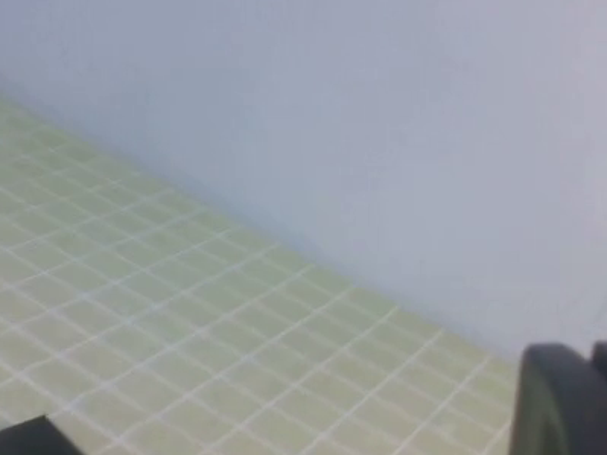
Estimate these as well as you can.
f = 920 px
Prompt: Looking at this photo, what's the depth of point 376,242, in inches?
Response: 33.9 in

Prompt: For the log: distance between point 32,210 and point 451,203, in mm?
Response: 379 mm

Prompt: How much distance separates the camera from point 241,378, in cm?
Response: 70.2 cm

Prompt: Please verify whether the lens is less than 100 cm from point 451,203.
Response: Yes

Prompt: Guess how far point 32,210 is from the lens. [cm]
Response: 84.3 cm

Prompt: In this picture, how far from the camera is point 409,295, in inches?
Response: 33.8 in

